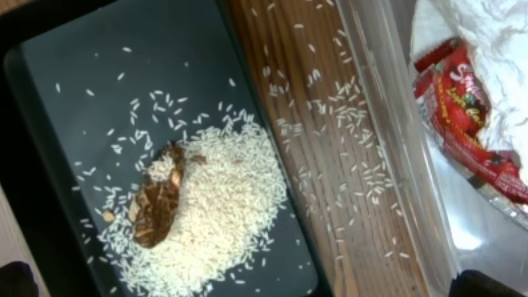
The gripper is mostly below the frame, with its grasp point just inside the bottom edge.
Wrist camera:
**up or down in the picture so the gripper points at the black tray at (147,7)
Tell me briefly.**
Direction: up.

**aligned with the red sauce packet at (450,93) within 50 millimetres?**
no

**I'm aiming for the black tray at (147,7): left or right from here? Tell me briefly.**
Left, no doubt.

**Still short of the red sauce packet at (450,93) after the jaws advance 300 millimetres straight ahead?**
no

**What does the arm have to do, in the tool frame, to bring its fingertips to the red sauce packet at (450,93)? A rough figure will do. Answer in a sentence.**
The TCP reaches the red sauce packet at (450,93) after a tool-frame translation of 124 millimetres to the right, 21 millimetres down and 177 millimetres forward.

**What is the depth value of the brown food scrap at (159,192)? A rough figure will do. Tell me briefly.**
Looks like 296 millimetres.

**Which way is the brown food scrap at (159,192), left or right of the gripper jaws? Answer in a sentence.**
I'm going with left.

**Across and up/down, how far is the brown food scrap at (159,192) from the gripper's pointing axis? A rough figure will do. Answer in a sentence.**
It's 59 millimetres to the left and 93 millimetres down in the gripper's frame.

